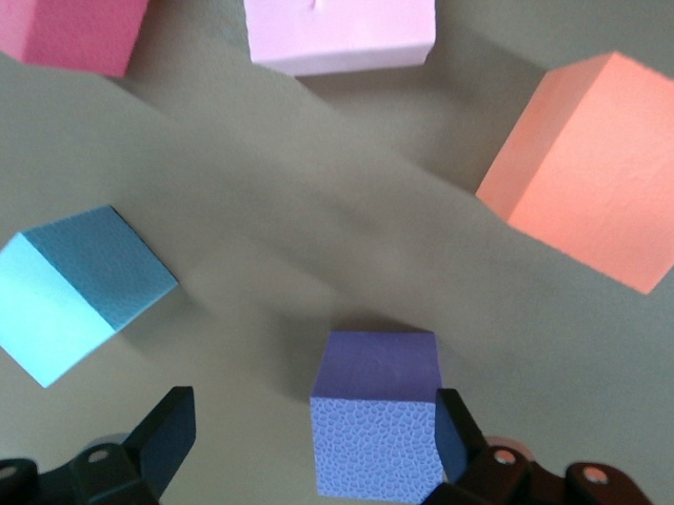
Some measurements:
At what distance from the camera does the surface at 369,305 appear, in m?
About 0.230 metres.
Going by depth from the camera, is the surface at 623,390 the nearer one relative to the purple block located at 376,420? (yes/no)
No.
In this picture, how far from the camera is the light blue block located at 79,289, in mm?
About 185 millimetres.
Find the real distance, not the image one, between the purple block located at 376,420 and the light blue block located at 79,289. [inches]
About 5.8 inches.
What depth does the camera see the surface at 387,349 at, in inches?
About 8.6 inches.
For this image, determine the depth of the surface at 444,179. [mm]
About 202 millimetres.
